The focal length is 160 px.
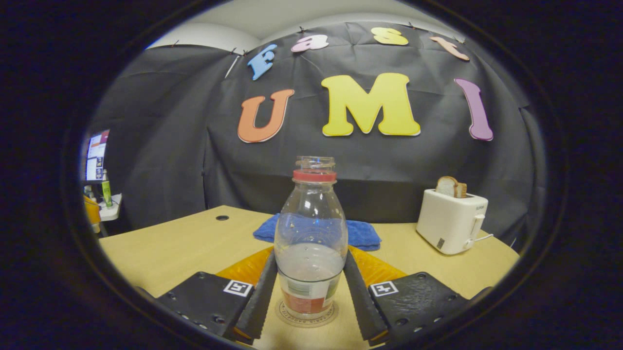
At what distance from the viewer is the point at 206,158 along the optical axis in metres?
0.839

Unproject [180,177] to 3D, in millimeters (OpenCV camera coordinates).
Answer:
(-796, -8, 694)

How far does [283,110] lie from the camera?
2.140 feet

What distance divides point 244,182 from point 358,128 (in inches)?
23.42

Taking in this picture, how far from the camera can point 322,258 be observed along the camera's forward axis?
3.76 inches

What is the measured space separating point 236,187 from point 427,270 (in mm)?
866

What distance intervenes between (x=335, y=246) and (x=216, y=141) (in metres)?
1.007

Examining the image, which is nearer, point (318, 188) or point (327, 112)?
point (318, 188)

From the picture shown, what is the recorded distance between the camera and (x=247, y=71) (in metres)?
0.794

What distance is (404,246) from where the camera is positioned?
339mm

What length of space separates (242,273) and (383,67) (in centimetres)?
78.6

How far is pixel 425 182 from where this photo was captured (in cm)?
42.7

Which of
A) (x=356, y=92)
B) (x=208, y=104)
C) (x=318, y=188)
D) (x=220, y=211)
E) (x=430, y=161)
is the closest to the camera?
(x=318, y=188)

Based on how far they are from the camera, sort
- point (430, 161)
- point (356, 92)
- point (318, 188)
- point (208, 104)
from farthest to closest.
point (208, 104)
point (356, 92)
point (430, 161)
point (318, 188)

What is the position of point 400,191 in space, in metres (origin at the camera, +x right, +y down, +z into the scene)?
(0.295, 0.048, 0.472)

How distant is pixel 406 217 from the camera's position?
1.598 feet

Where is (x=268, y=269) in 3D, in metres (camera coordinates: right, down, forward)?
(-0.032, 0.074, 0.093)

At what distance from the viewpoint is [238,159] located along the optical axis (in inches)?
29.00

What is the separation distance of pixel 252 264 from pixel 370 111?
587 millimetres

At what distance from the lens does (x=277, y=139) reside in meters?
0.658

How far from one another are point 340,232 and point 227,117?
1.009 m

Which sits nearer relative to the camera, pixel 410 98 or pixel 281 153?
pixel 410 98

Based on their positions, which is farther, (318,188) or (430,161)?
(430,161)
